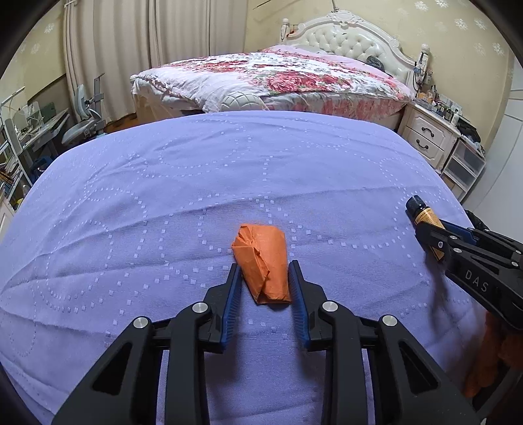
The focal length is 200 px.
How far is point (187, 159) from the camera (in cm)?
20.9
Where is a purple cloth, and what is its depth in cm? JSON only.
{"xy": [127, 228], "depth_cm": 14.4}
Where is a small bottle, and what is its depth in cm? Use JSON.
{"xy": [420, 213], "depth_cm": 14.9}
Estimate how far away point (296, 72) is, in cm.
59.1
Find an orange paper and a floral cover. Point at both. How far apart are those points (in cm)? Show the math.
Orange paper: at (258, 247), depth ≈ 12.2 cm
Floral cover: at (291, 78), depth ≈ 51.0 cm
Offset across the image ≈ 46.4 cm
Depth offset = 51.0 - 12.2 = 38.8 cm
Distance = √(offset across the image² + depth offset²) = √(46.4² + 38.8²) = 60.5 cm
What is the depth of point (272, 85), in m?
0.46
